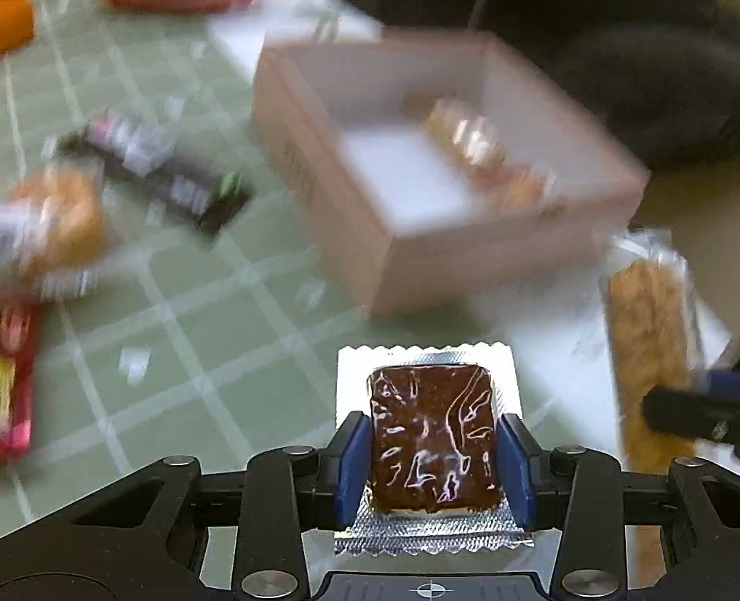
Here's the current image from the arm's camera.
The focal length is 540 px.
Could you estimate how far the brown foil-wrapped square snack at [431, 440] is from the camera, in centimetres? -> 13.4 cm
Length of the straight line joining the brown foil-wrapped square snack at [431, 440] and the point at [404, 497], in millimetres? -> 16 mm
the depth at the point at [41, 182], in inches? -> 10.1 in
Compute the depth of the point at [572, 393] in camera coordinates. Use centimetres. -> 28.2 cm
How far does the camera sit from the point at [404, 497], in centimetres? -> 12.8 cm
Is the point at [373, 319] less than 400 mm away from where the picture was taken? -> yes
